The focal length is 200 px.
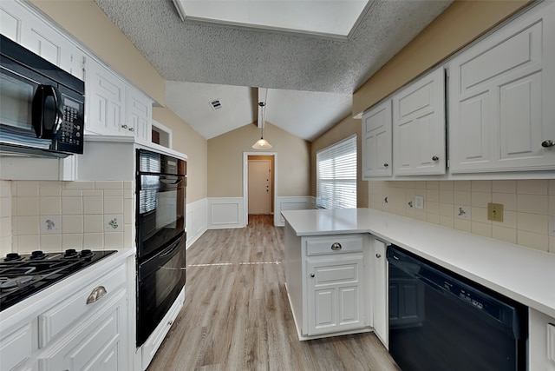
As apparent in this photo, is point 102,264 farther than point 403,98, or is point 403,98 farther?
point 403,98

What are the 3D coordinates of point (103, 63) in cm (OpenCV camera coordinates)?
(-118, -82, 137)

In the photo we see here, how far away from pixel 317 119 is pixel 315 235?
10.3 feet

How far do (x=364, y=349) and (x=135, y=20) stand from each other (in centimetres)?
286

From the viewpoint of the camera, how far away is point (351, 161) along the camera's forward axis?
3.36 m

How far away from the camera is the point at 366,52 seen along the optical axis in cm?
168

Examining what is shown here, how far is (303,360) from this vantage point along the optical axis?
1.43m

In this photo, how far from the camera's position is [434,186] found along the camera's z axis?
166 cm

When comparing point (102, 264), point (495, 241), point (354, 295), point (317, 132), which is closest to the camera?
point (102, 264)

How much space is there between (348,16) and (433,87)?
75 centimetres

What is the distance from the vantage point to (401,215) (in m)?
2.04

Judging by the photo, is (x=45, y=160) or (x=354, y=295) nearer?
(x=45, y=160)

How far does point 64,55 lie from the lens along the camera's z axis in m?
1.10

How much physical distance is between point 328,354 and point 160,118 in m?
3.33

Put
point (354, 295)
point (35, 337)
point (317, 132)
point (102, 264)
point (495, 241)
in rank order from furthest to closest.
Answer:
point (317, 132)
point (354, 295)
point (495, 241)
point (102, 264)
point (35, 337)

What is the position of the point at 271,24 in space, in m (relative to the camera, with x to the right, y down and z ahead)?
(-0.04, -1.14, 1.44)

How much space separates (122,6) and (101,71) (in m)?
0.43

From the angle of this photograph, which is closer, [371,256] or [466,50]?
[466,50]

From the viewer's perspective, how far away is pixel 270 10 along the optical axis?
4.57 ft

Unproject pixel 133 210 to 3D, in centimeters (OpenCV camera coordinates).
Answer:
(-85, 15, 119)

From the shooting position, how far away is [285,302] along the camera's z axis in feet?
6.88

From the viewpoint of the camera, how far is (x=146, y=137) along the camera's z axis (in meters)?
2.01

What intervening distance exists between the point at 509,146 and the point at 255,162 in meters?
6.96
